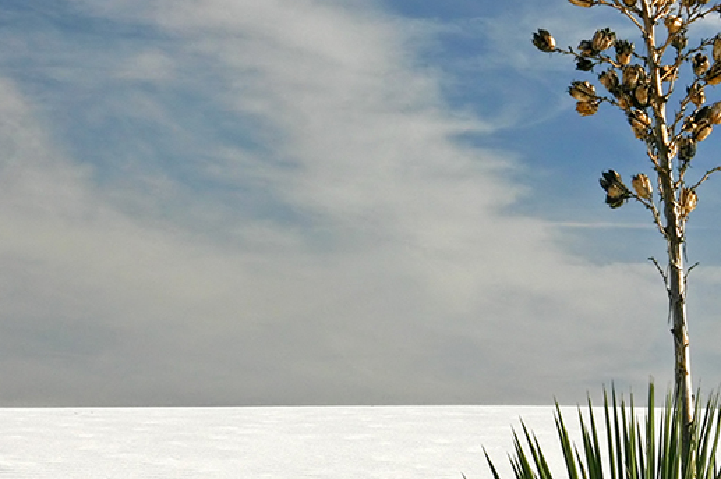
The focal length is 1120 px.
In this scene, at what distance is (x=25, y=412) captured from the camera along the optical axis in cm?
1176

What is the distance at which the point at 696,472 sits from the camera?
4.31 metres

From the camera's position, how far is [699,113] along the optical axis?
4623 mm

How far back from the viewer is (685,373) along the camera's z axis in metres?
4.59

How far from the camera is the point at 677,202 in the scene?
4.63m

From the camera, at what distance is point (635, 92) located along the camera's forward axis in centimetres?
460

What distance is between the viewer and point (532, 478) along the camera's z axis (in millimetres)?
4621

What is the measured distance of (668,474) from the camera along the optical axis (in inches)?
171

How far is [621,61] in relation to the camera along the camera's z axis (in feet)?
15.3
